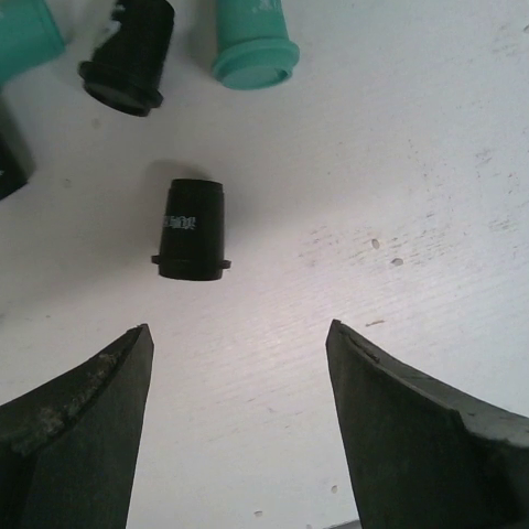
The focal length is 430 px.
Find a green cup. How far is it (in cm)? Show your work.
Position in the image: (259, 57)
Edges: (218, 45), (295, 45)
Size in pixels = 295 − 218 = 77 px
True size ≈ 3.0 cm
Depth = focal length × true size ÷ size in pixels = 430 × 3.0 ÷ 77 = 16.8 cm
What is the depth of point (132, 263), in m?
0.221
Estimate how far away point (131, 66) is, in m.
0.169
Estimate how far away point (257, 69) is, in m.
0.172
